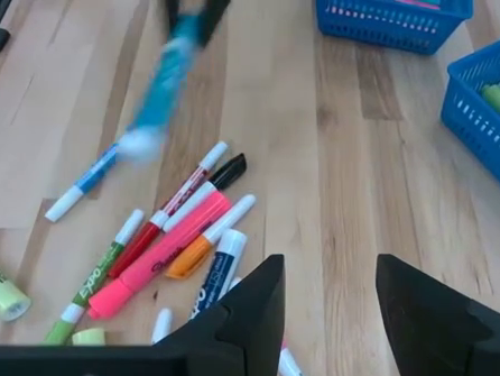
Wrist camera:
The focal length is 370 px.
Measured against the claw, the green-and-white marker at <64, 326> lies left.
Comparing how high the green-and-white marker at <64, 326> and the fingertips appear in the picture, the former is lower.
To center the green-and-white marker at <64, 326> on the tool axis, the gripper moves 16.3 centimeters to the left and 10.2 centimeters down.
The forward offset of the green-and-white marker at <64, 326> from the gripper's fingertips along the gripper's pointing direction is 9.7 centimeters.
